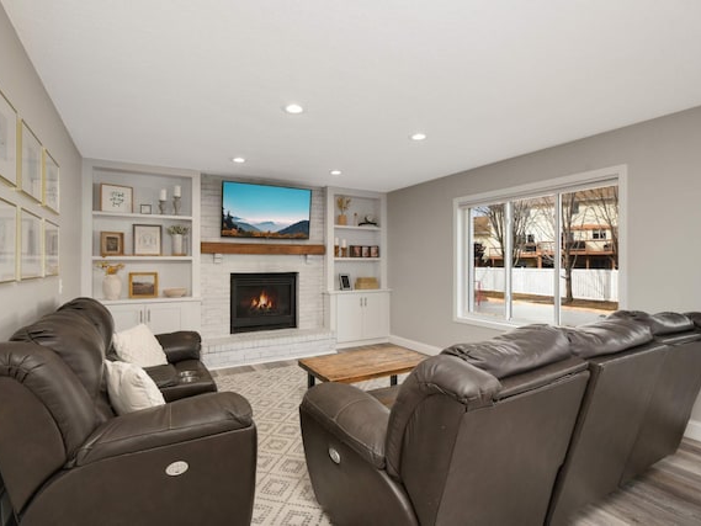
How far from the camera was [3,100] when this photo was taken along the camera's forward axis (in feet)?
5.40

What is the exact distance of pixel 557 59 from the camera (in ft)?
7.32

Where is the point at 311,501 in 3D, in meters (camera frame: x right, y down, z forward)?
(-0.22, 1.31, 2.10)

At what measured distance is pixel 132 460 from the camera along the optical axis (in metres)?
1.37

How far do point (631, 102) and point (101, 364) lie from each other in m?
3.73

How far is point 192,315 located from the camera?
4.68 meters

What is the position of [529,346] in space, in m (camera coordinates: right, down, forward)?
(0.64, 0.30, 1.41)

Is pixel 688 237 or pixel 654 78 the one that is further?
pixel 688 237

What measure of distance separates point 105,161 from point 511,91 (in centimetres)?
419

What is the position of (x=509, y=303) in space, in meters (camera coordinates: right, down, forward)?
(1.87, 0.48, 4.61)

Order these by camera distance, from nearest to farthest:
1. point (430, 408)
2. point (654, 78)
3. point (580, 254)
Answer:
point (430, 408)
point (654, 78)
point (580, 254)

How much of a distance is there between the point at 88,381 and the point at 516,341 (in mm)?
1701

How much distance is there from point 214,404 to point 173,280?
371 cm

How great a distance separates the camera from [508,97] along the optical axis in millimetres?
2729

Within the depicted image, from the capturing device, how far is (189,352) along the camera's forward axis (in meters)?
3.18

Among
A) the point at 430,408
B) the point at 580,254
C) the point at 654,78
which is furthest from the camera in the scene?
the point at 580,254

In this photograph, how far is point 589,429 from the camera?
166 cm

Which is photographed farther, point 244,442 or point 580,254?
point 580,254

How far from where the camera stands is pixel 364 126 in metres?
3.26

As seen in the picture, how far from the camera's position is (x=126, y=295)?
4.55 meters

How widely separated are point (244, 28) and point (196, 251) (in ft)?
11.0

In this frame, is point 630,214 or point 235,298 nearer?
point 630,214

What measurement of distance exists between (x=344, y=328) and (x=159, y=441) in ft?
14.4
